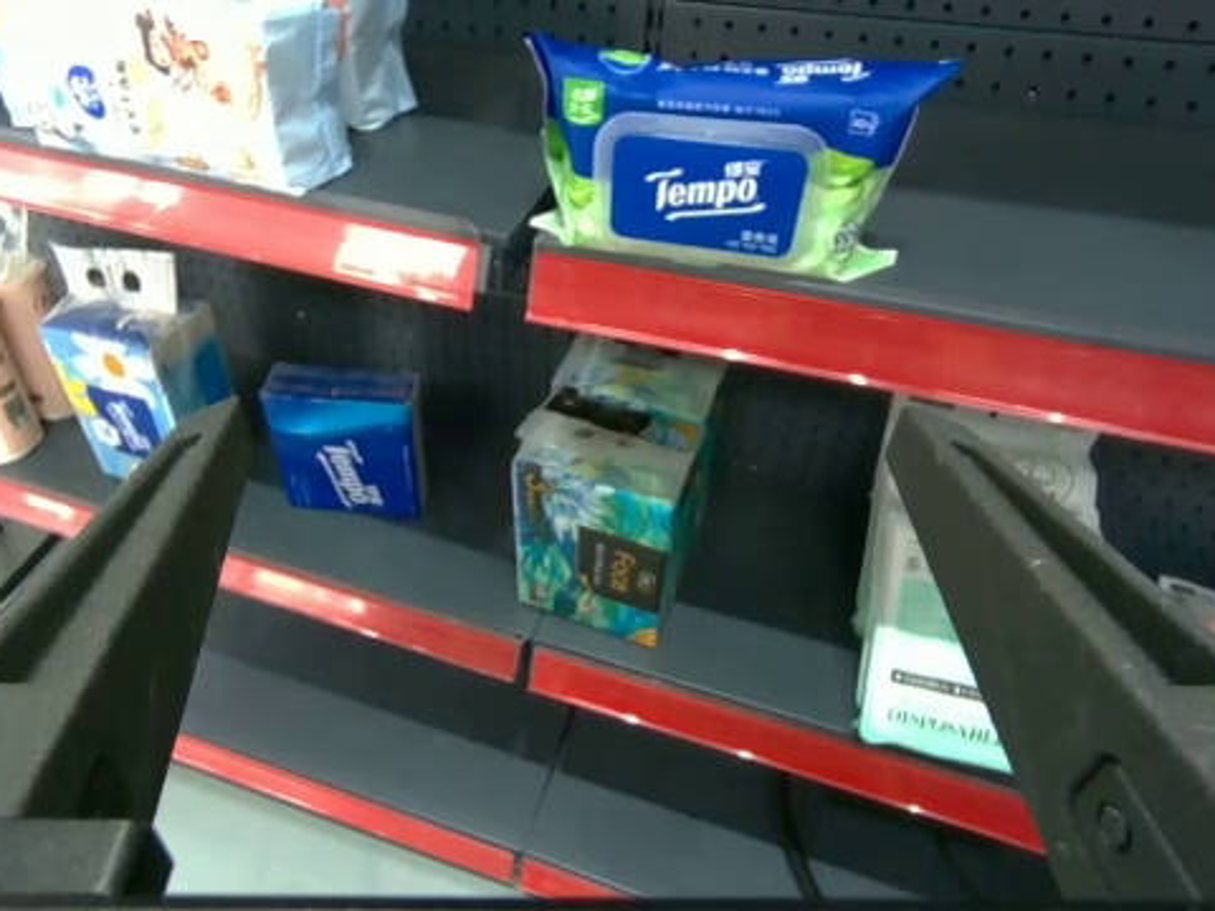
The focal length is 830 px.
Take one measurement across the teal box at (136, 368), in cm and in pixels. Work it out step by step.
Physical span ≈ 16.5 cm
Endpoints: (71, 398), (214, 334)
Span in the image = sqrt((214 - 71)^2 + (398 - 334)^2) = 157 px
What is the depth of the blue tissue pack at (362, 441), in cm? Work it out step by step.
Physical span ≈ 14.8 cm
Endpoints: (271, 434), (422, 447)
Span in the image = sqrt((422 - 271)^2 + (447 - 434)^2) = 152 px
Depth = focal length * physical span / span in the image = 830 * 14.8 / 152 = 80.8 cm
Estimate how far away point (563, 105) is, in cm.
41.9
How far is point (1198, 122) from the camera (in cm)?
55.8
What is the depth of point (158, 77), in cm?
48.4
